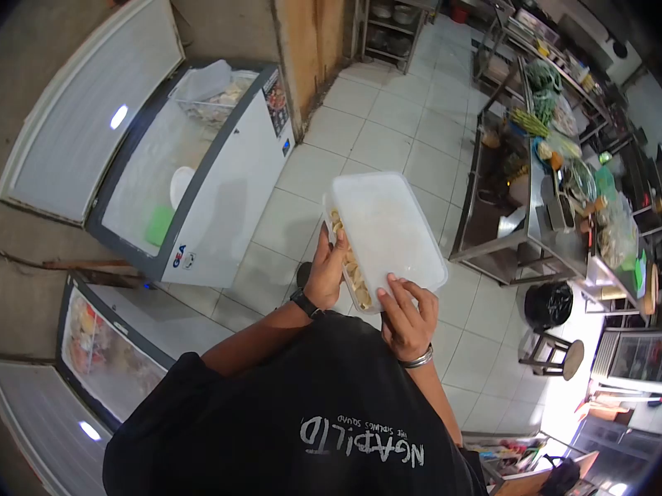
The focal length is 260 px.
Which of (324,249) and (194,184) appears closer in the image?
(324,249)

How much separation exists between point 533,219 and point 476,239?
2.144 ft

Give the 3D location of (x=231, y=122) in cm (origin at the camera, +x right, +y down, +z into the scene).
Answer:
(-38.5, -49.8, 86.1)

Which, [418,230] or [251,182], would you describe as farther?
[251,182]

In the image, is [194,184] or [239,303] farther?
[239,303]

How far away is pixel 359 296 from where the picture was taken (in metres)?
0.441

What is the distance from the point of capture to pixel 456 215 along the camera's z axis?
5.049ft

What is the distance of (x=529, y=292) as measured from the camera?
1.405 meters

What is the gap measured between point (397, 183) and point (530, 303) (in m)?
1.694

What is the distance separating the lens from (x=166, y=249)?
31.27 inches

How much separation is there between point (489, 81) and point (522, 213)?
1341mm

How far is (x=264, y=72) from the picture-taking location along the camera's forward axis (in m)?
0.892

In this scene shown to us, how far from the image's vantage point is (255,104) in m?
0.918

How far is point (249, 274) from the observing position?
1.450m

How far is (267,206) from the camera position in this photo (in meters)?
1.529

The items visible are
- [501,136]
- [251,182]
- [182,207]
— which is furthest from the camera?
[501,136]

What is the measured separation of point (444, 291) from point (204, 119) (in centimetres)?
170.1

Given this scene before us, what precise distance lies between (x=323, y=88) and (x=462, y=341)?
2022mm

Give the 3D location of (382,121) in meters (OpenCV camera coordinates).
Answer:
(0.386, -0.933, 1.690)

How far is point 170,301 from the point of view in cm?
134.0

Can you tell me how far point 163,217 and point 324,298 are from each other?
1.193 meters

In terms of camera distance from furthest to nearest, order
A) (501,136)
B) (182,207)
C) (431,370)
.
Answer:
(501,136) > (182,207) > (431,370)

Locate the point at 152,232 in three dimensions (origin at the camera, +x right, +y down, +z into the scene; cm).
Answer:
(-94.8, -8.4, 110.9)
